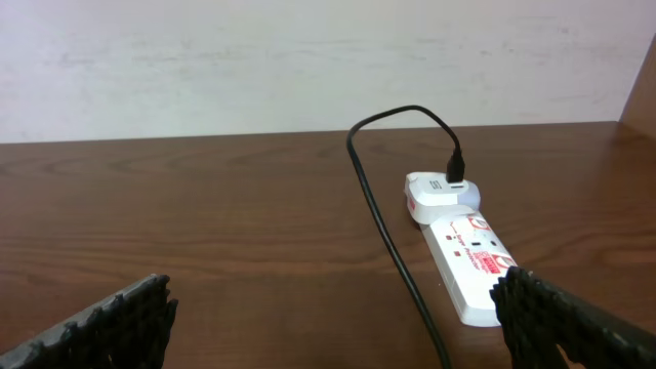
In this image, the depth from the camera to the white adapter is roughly 30.1 centimetres.
